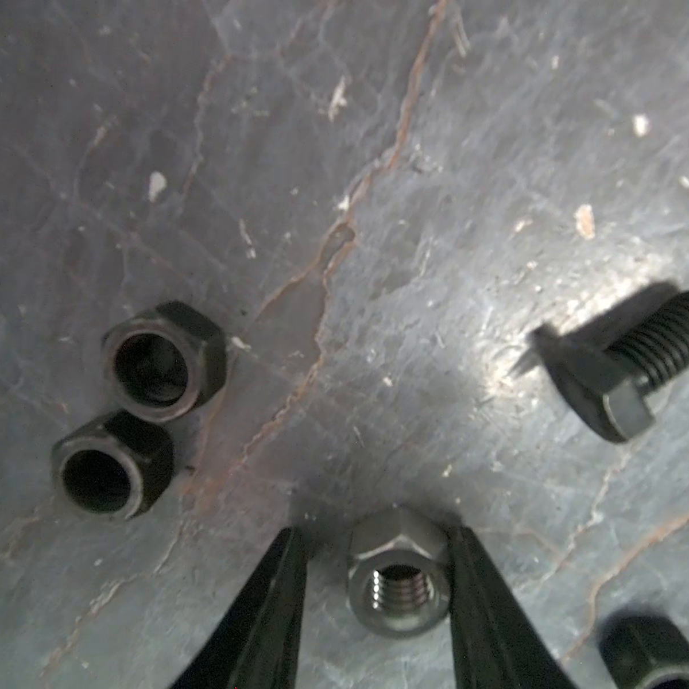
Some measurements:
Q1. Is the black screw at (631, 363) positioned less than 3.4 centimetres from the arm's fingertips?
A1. no

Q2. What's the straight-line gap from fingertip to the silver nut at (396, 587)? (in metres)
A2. about 0.009 metres

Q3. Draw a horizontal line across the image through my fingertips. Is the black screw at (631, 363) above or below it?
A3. above

